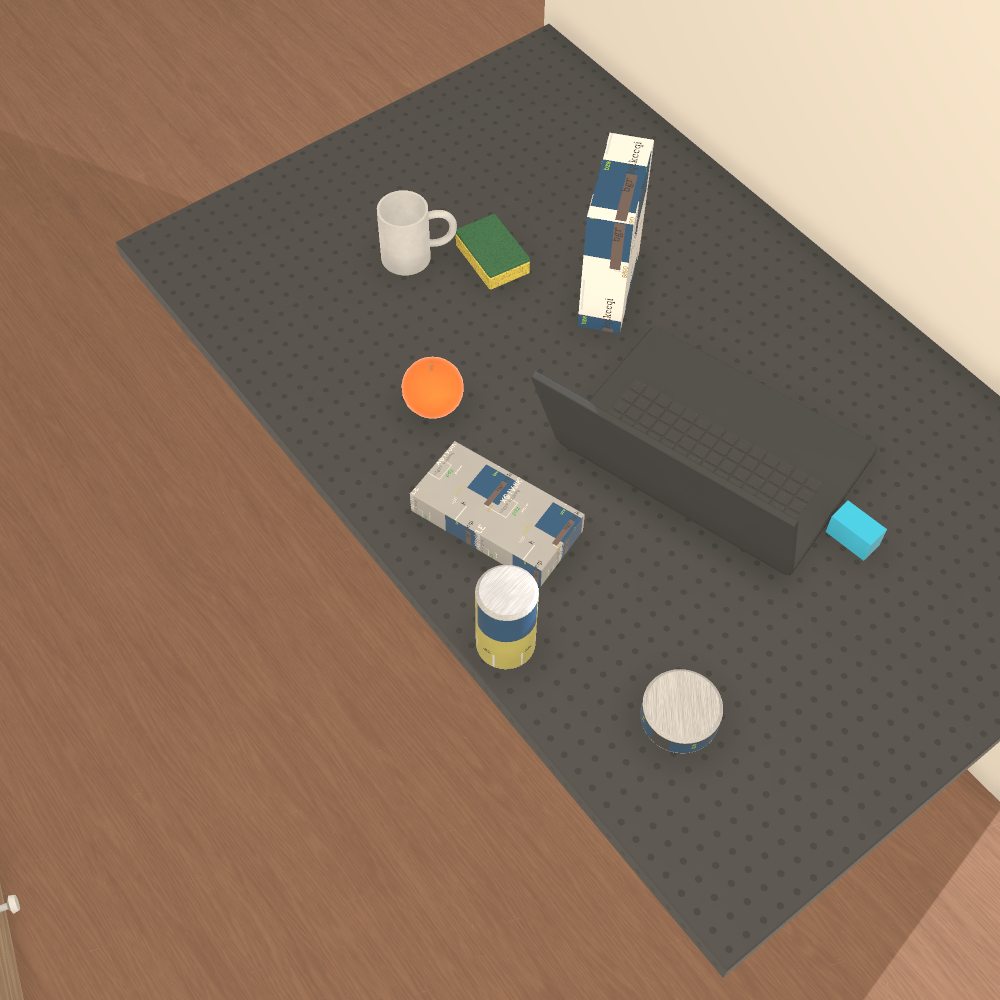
Q: The sponge @ [492, 251] is less than 3.7 m from camera, true?
A: Yes.
Q: Determine whether the can @ [506, 616] is positioned farther from the camera than pixel [545, 775].
A: No.
Q: Order pixel [358, 560] and the box @ [497, 512] by distance to the camera: which is closest?
A: The box @ [497, 512].
Q: How far is pixel [801, 430] from me, looking through this camera?
A: ~1.66 m.
